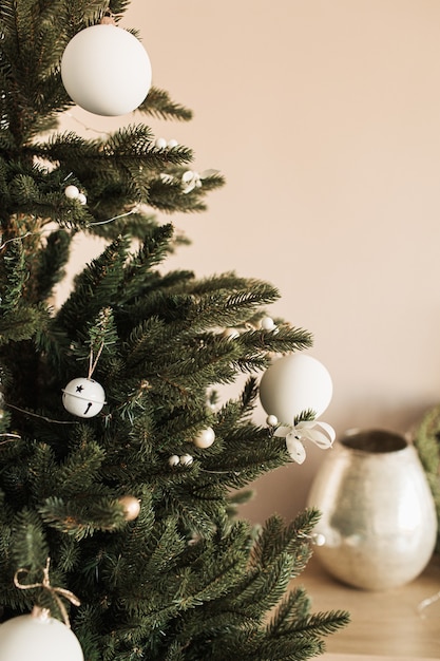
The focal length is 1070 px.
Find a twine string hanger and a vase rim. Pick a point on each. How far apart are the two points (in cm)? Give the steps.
Twine string hanger: pixel (50, 589), depth: about 83.1 cm
Vase rim: pixel (374, 440), depth: about 164.0 cm
Gap in the image plane: about 37.1 cm
Depth gap = 164.0 - 83.1 = 80.9 cm
Distance = sqrt(gap in the image plane^2 + depth gap^2) = sqrt(37.1^2 + 80.9^2) = 89.0 cm
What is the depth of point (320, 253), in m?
1.662
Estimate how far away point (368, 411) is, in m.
1.717
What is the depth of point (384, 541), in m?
1.520
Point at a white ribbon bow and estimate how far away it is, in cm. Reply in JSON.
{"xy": [305, 434], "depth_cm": 97.5}
